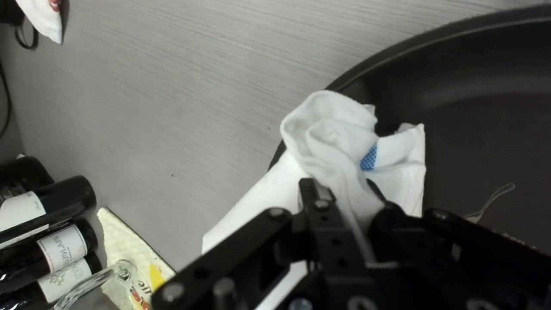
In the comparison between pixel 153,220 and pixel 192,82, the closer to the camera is pixel 192,82.
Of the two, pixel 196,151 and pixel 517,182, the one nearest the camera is pixel 517,182.
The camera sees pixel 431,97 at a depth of 19.9cm.
